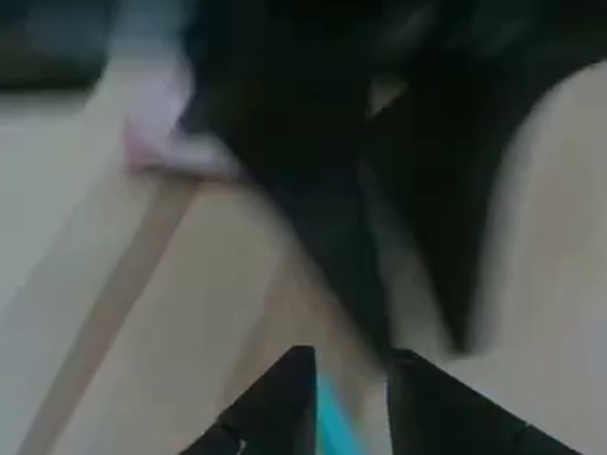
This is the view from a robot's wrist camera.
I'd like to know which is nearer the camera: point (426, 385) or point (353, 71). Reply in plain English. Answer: Closer: point (426, 385)
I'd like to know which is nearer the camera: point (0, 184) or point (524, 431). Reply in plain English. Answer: Closer: point (524, 431)
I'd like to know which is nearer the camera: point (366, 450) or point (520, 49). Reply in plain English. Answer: Closer: point (520, 49)
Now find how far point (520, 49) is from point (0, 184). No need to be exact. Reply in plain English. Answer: approx 8 inches
